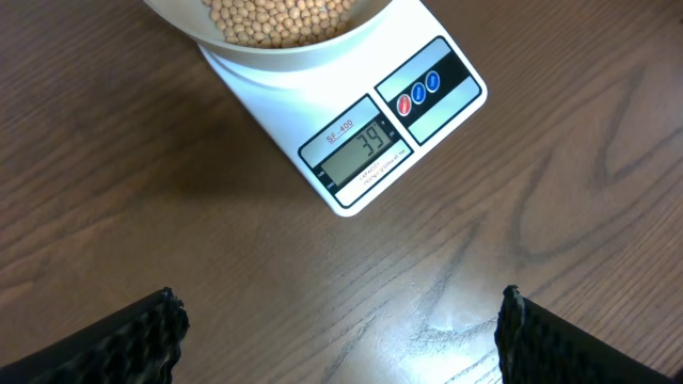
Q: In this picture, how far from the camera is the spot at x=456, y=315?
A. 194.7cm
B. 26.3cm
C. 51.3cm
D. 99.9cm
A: B. 26.3cm
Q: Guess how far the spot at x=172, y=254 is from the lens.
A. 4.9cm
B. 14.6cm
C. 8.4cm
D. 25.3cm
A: D. 25.3cm
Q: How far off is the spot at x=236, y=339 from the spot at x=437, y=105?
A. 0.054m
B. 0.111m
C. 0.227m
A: C. 0.227m
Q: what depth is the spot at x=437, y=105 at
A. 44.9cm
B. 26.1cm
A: B. 26.1cm
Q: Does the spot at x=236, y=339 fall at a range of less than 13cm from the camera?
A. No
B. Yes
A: A. No
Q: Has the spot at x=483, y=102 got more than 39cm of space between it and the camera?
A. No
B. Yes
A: A. No
